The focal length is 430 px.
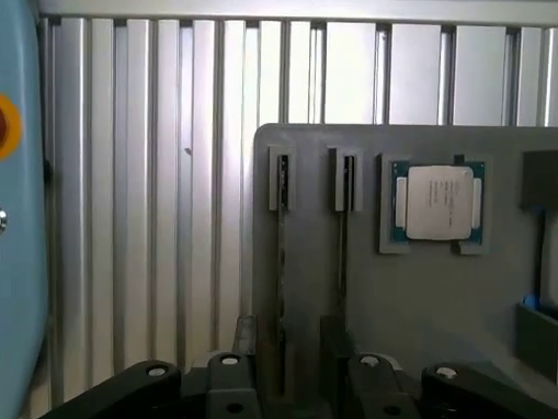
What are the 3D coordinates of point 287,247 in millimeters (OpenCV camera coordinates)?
(5, 23, 260)

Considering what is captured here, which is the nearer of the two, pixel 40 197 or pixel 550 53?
pixel 40 197

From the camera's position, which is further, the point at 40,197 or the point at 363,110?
the point at 363,110

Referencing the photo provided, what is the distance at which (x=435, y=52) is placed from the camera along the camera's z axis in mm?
264

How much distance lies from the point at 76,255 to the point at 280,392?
0.148 metres

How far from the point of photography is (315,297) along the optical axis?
0.263 m

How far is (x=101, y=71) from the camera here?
25.6 cm

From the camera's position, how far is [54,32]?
25.8 cm

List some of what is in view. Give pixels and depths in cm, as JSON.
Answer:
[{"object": "grey holder", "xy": [432, 313], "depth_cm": 26.8}, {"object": "slatted bench", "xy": [147, 203], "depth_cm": 26.3}, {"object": "ram", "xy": [282, 258], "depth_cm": 25.5}, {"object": "processor chip", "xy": [440, 203], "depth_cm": 24.9}]

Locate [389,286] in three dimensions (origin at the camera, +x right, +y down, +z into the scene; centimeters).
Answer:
(6.6, 4.6, 26.5)

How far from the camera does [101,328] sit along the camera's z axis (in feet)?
0.876

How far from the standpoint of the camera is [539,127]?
26.4 centimetres

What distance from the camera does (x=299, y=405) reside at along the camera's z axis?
268 mm

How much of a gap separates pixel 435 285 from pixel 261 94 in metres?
0.156

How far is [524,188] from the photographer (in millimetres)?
263

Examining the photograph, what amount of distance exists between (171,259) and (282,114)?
113mm

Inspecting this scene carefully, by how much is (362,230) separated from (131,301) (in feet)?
0.490
